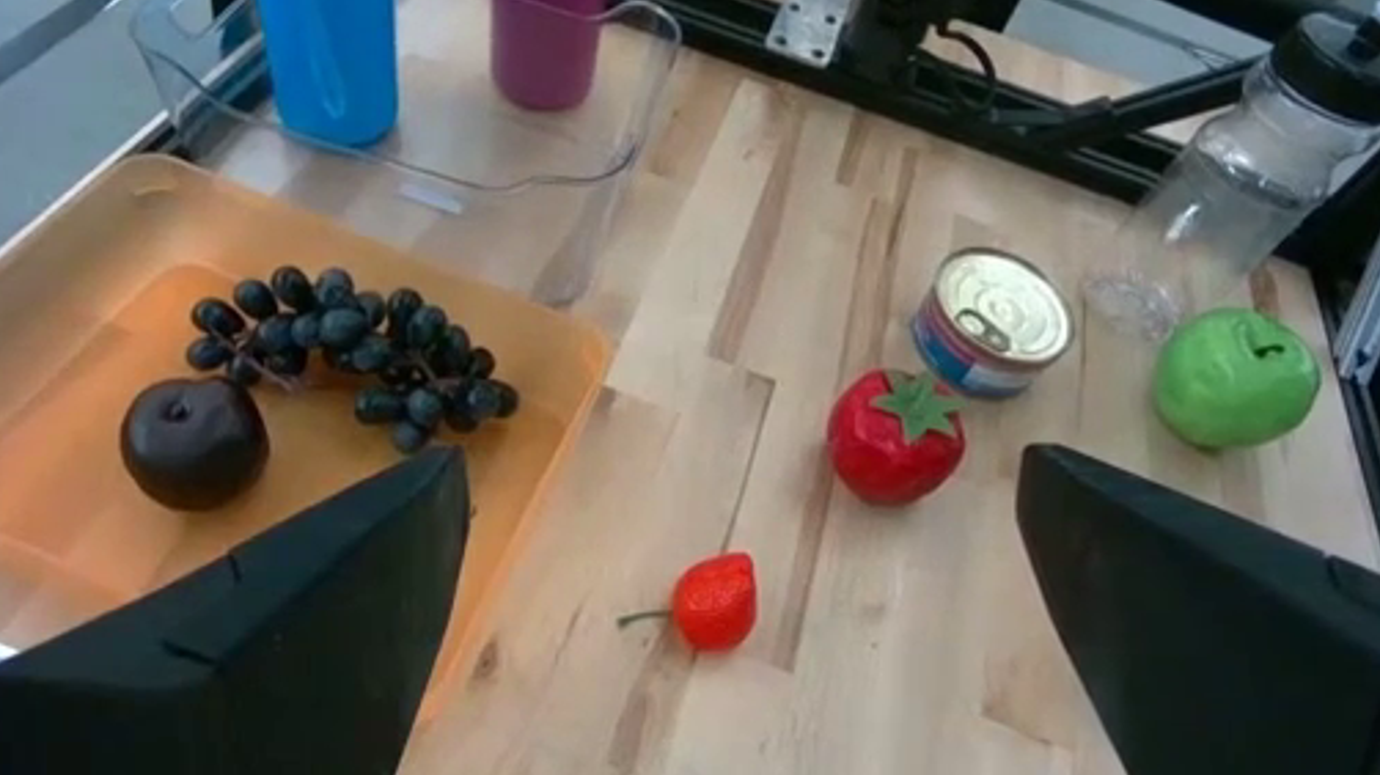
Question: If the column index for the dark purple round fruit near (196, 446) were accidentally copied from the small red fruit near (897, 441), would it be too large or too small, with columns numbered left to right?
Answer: too large

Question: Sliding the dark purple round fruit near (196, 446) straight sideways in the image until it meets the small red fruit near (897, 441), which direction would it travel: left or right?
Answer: right

